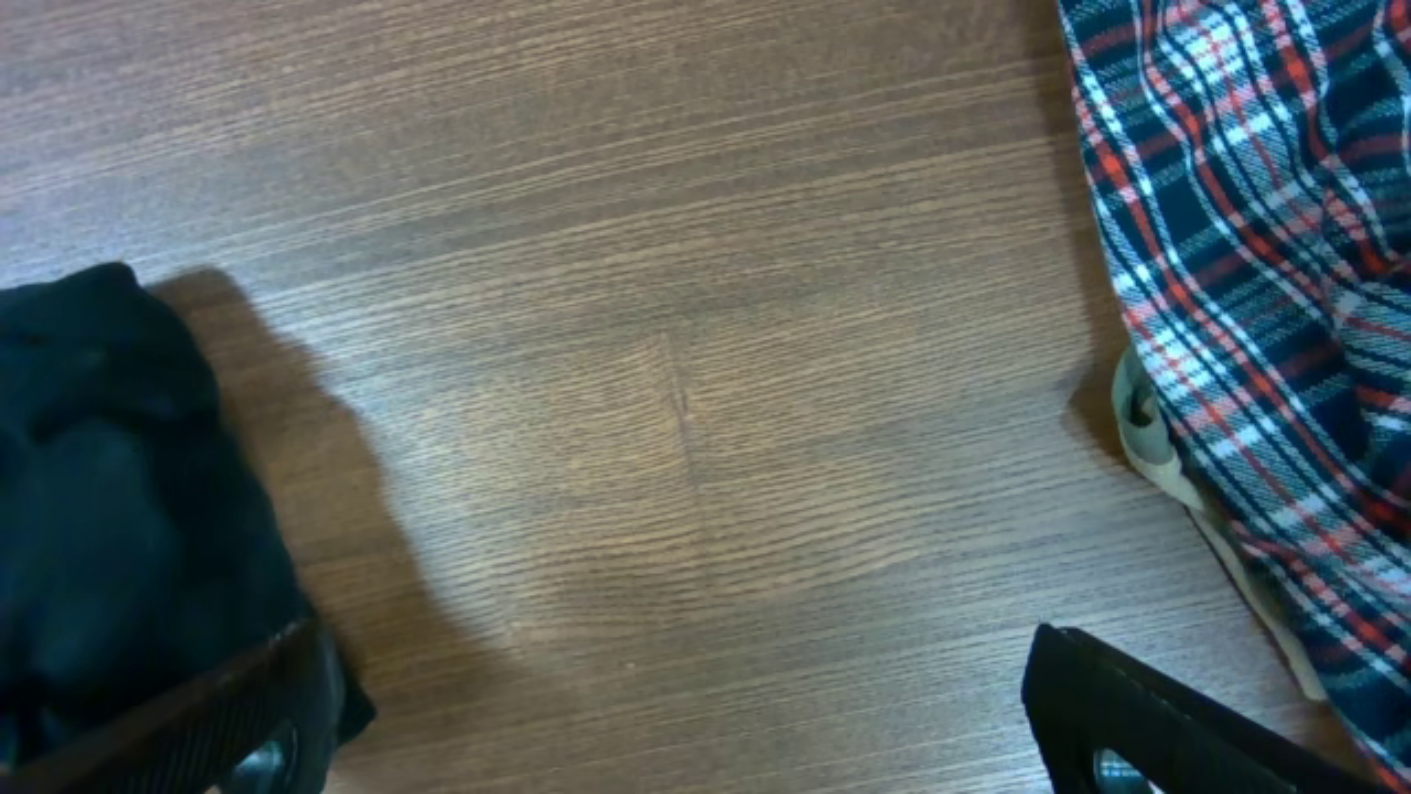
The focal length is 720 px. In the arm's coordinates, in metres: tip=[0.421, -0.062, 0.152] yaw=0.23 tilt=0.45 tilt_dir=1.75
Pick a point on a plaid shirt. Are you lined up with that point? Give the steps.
Plaid shirt: at (1242, 98)
Spot straight below the gripper: (689, 504)
Error right in the picture ≈ 0.189 m
Error up in the picture ≈ 0.142 m
Picture right, in the arm's axes = (cos(yaw), sin(yaw)) = (cos(0.23), sin(0.23)) = (0.974, 0.228)
Picture up, in the arm's axes = (-sin(yaw), cos(yaw)) = (-0.228, 0.974)
Move = error right · picture right + error up · picture up = 0.189 · (0.974, 0.228) + 0.142 · (-0.228, 0.974) = (0.152, 0.181) m
New position = tip + move = (0.421, -0.062) + (0.152, 0.181) = (0.573, 0.119) m
Length of the move = √(0.152² + 0.181²) = 0.236 m
Lined up (within 0.02 m)? 0.236 ≥ 0.02, so no
